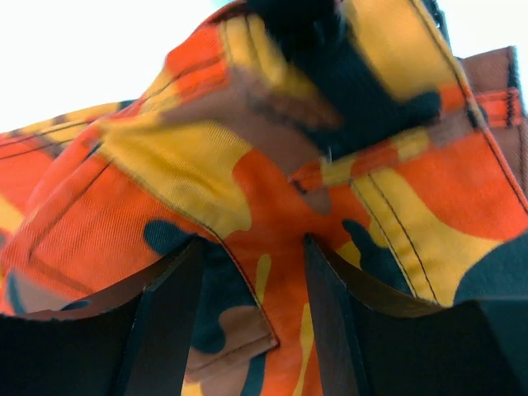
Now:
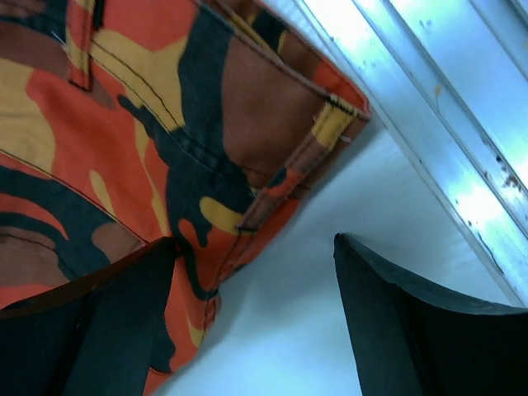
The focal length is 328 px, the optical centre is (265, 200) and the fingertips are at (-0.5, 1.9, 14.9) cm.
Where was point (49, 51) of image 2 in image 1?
[287, 146]
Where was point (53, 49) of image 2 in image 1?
[295, 147]
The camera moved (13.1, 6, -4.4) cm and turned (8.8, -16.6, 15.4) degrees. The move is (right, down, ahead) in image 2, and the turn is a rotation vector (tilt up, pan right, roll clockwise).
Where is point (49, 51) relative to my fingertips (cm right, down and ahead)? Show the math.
Same point in image 1: (287, 146)
Lens distortion: small
Corrected for the turn = (287, 146) rotated by (-8.8, 16.6, -15.4) degrees = (376, 178)
Parallax in x = 376 - 49 = 327 px
Pixels from centre = 376 - 265 = 111 px
Depth = (focal length * move right - pixels from centre * move ahead) / parallax = (328 * 13.1 - 111 * (-4.4)) / 327 = (4296.8 - (-488.4)) / 327 = 4785.2 / 327 = 14.6 cm
Right of the camera ≈ -9.8 cm
Down from the camera ≈ -6.7 cm
From the fingertips = (right, down, depth) - fingertips = (-9.8, -6.7, 14.6) - (-0.5, 1.9, 14.9) = (-9.3, -8.6, -0.3) cm
Would closing now pinch that exact spot? no
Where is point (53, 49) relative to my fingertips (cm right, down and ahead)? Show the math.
Same point in image 1: (295, 147)
Lens distortion: small
Corrected for the turn = (295, 147) rotated by (-8.8, 16.6, -15.4) degrees = (384, 176)
Parallax in x = 384 - 53 = 331 px
Pixels from centre = 384 - 265 = 119 px
Depth = (focal length * move right - pixels from centre * move ahead) / parallax = (328 * 13.1 - 119 * (-4.4)) / 331 = (4296.8 - (-523.6)) / 331 = 4820.4 / 331 = 14.6 cm
Right of the camera ≈ -9.6 cm
Down from the camera ≈ -6.9 cm
From the fingertips = (right, down, depth) - fingertips = (-9.6, -6.9, 14.6) - (-0.5, 1.9, 14.9) = (-9.1, -8.8, -0.3) cm
Would closing now pinch that exact spot? no
